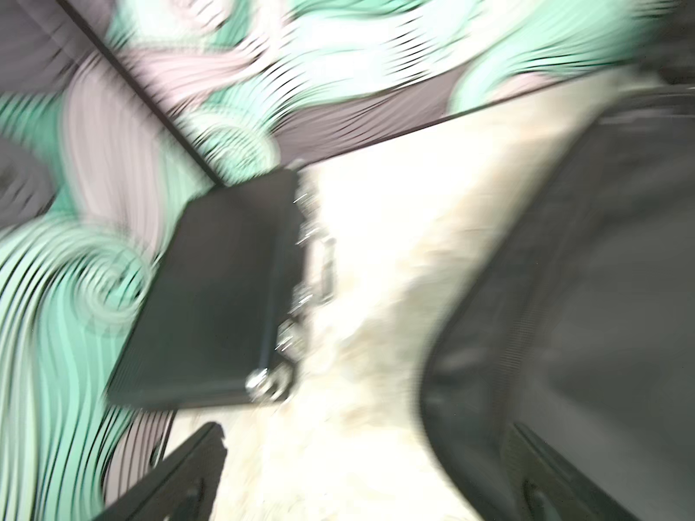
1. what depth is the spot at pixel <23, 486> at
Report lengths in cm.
Somewhere near 29.3 cm.
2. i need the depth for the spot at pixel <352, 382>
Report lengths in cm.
I'd say 28.7 cm.
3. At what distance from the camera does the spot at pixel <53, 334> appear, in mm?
It's 320 mm away.
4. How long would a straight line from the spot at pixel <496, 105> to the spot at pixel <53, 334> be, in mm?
Around 615 mm, point to point.
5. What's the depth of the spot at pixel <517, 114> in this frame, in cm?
Roughly 40.0 cm.
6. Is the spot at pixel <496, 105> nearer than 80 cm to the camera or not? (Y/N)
Y.
